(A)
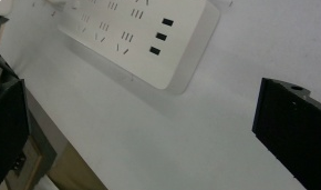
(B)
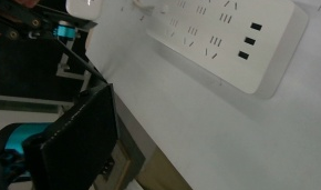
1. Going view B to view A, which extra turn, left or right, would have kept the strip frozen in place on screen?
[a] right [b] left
b
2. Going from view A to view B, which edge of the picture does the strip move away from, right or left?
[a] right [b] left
b
